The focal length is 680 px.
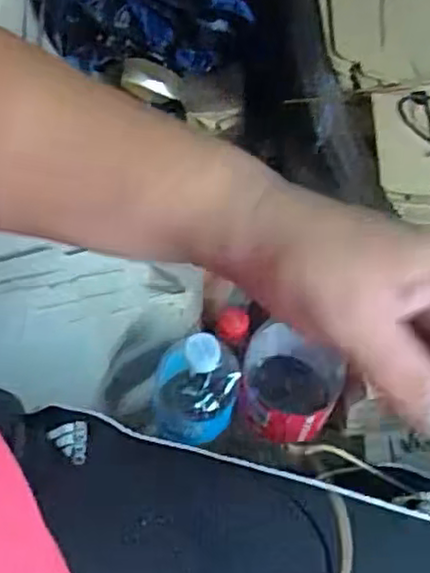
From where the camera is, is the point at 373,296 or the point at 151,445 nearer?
the point at 373,296

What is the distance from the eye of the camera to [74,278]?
604 mm

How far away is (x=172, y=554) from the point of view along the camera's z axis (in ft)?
1.076

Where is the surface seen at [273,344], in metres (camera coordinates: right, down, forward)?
(0.055, 0.053, 0.643)

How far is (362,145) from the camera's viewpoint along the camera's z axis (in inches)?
17.69

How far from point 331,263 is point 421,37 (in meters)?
0.320

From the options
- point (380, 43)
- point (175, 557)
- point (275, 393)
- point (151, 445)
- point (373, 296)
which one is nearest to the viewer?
point (373, 296)

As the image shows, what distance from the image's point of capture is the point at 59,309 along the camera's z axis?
0.621 m

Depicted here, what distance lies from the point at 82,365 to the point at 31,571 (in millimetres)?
423

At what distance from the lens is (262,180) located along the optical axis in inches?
10.16

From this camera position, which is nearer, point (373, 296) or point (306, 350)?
point (373, 296)

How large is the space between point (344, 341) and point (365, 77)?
0.279 meters

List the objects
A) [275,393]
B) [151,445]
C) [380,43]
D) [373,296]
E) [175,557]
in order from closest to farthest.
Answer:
1. [373,296]
2. [175,557]
3. [151,445]
4. [380,43]
5. [275,393]

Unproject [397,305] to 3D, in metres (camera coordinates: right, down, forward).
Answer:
(0.065, 0.006, 0.242)

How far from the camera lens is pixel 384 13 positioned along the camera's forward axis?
0.493 metres

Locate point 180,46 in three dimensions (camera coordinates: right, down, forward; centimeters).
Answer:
(-3.0, -20.8, 57.0)

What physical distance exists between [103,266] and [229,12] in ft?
0.806

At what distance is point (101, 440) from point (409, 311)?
0.202 meters

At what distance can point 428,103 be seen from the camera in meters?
0.440

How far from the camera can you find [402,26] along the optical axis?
0.490 metres

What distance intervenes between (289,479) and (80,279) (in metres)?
0.309

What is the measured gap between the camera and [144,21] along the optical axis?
1.794 feet

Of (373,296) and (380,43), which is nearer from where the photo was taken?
(373,296)
